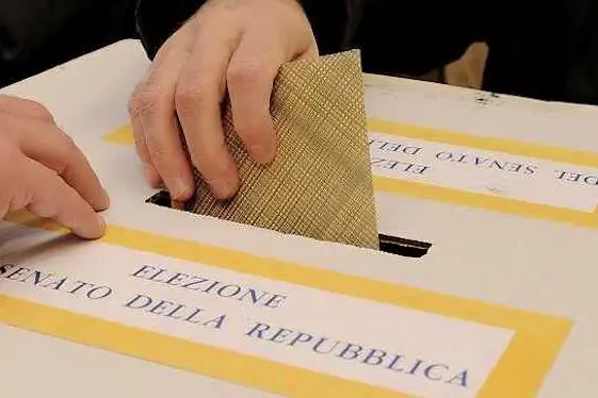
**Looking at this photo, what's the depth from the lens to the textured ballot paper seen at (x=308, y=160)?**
about 35.7in

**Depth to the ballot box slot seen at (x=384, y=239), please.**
about 35.2in

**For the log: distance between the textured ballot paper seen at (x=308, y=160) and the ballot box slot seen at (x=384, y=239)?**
about 2.6in

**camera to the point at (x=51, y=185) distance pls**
about 34.0in

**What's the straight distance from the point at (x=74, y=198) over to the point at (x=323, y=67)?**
about 6.5in

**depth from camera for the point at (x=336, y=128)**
about 35.6in

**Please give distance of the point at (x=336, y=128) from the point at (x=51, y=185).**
about 6.8in

